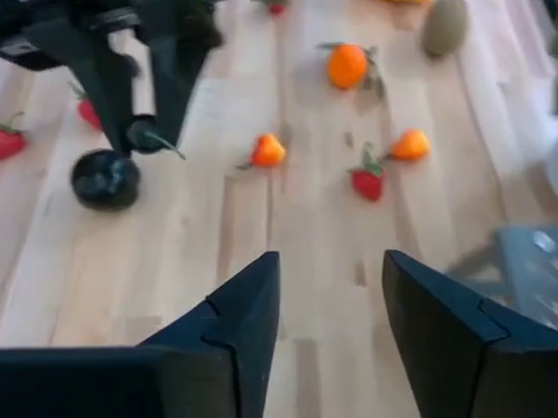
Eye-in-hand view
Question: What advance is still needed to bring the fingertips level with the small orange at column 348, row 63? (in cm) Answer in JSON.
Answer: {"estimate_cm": 33.4}

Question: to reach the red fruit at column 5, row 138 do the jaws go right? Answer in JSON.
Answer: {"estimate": false}

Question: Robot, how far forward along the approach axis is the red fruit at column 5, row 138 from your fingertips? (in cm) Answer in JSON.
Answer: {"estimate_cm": 27.1}

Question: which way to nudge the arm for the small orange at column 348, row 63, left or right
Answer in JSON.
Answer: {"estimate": "right"}

